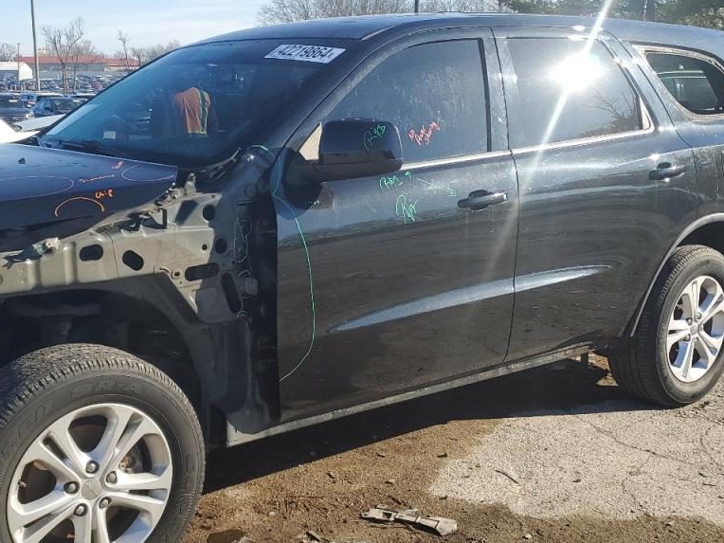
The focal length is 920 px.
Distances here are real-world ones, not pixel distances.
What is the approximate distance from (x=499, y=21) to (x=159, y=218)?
6.34 feet

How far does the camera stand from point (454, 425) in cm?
459

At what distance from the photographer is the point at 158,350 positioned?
3.39 metres

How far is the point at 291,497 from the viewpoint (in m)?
3.75

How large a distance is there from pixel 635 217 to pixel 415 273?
1327 mm

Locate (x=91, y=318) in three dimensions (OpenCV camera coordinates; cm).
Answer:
(-96, 17, 321)

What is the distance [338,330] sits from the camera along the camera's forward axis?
3.39 metres

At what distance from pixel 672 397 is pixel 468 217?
1.78 meters

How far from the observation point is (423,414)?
15.5ft

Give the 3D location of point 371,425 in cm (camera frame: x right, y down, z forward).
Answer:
(5, 76, 454)

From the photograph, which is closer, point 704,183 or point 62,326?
point 62,326

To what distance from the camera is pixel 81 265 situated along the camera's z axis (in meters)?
2.79

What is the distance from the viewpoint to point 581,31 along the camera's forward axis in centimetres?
445

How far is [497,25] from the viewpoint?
4.10 meters

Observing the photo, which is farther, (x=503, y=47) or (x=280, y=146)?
(x=503, y=47)

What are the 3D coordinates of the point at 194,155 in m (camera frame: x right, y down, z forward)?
(-0.62, -0.42, 3.37)

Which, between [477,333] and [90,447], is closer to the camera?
[90,447]

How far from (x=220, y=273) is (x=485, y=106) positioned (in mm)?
1423

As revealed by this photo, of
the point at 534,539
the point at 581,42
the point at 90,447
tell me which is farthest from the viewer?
the point at 581,42

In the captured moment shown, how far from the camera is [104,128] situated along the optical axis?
13.0 feet

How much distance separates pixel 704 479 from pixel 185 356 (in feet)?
7.54

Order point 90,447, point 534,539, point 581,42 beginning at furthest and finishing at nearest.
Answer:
point 581,42
point 534,539
point 90,447

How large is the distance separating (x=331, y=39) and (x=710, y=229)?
238cm
